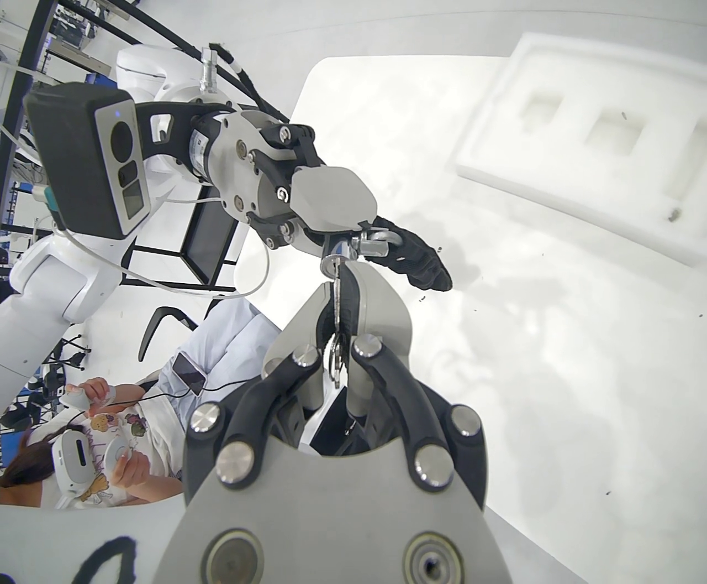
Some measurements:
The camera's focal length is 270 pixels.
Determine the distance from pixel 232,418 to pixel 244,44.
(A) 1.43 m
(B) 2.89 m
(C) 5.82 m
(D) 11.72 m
B
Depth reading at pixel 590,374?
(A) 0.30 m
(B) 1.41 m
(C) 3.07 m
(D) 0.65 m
A
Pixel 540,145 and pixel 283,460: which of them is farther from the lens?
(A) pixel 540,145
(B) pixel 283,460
A
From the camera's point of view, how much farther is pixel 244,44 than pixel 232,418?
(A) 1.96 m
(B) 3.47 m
A
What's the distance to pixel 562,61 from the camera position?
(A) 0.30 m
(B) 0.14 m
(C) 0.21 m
A
